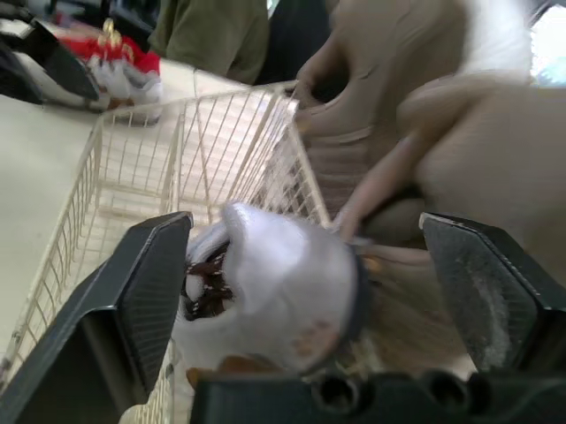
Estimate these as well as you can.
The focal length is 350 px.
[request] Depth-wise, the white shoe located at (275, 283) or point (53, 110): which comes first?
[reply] the white shoe located at (275, 283)
